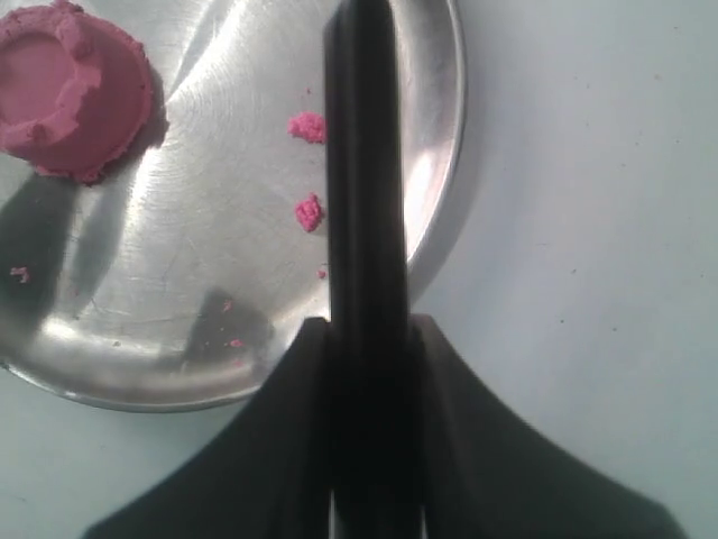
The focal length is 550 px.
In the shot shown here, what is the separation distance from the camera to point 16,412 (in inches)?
9.87

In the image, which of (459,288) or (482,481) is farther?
(459,288)

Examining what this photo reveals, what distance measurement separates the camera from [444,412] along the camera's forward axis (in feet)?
0.264

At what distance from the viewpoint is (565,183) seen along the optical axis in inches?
8.63

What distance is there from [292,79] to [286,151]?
1.19 inches

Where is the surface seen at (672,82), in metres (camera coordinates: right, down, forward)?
(0.121, -0.063, 0.215)

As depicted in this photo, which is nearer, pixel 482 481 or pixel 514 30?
pixel 482 481

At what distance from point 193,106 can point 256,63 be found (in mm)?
33

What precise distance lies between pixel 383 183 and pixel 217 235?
14.8 cm

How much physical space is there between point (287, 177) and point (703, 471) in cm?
19.8

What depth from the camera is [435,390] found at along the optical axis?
8.8cm

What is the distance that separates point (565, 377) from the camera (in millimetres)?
218

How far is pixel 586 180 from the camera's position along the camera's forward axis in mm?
218

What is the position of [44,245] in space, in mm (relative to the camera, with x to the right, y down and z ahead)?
(-140, 0, 250)

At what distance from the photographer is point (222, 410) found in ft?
0.775

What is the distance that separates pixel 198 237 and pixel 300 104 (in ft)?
0.235

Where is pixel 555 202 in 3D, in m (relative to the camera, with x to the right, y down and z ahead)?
(0.078, -0.017, 0.220)

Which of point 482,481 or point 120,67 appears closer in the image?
point 482,481

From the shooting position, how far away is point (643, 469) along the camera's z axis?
214 mm

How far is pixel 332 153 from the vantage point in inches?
4.33

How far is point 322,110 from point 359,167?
13.4cm
